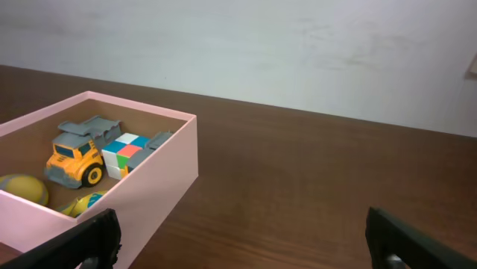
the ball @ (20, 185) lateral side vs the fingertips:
left
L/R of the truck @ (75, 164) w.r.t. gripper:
left
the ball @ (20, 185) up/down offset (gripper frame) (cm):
8.9 down
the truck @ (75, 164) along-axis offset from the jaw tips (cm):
19.3
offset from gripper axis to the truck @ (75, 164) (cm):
21.0 left, then 9.4 down
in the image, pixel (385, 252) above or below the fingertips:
below
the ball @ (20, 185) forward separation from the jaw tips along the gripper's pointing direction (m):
0.141
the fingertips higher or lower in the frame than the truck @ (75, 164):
lower
